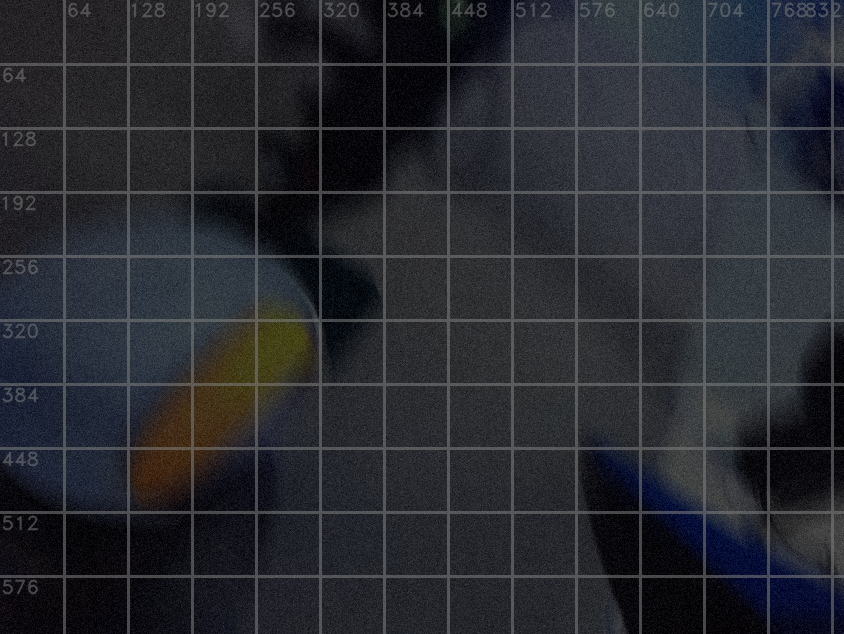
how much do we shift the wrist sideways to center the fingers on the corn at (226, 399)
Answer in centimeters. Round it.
My estimate is 12 cm left.
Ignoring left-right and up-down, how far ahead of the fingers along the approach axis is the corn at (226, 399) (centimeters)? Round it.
It's 22 cm.
